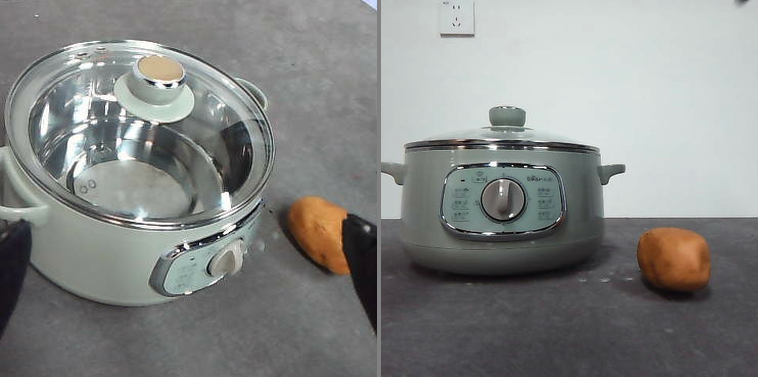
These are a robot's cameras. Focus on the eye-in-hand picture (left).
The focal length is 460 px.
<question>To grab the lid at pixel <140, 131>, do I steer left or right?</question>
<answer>left</answer>
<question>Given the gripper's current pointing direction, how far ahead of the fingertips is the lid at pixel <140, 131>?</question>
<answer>roughly 0.382 meters</answer>
